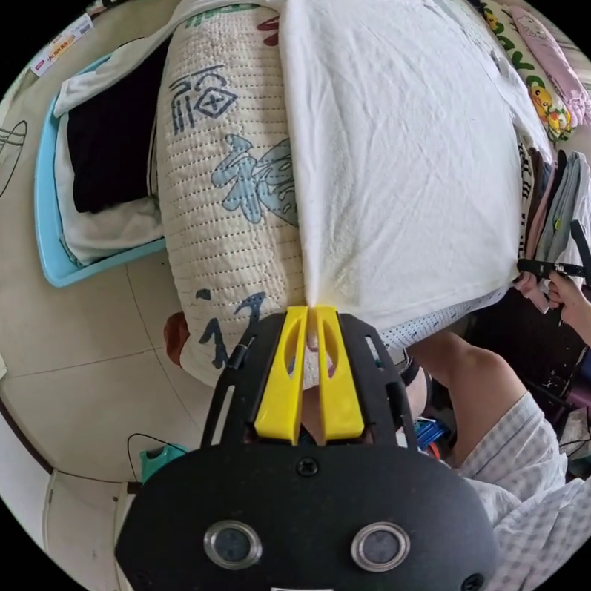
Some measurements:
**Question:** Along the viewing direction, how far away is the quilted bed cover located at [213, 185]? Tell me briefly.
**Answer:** About 0.151 m from the camera.

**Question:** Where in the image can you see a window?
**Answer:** I can't find the window in this picture.

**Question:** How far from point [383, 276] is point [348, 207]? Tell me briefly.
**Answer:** Estimated: 0.078 m.

